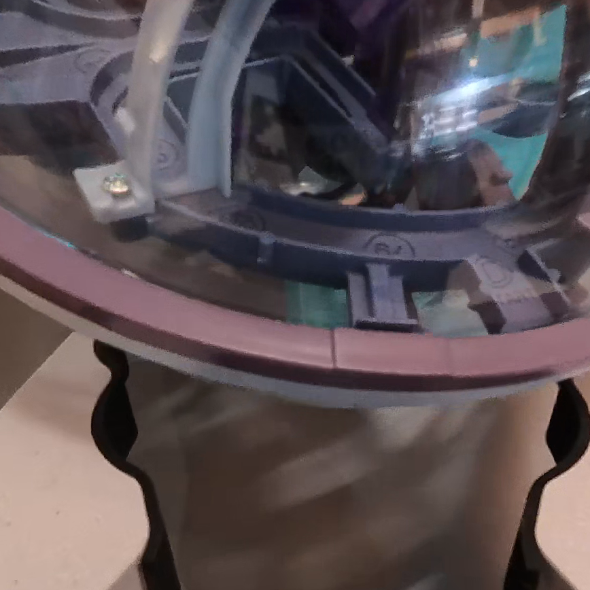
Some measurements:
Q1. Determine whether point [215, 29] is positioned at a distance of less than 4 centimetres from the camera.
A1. No.

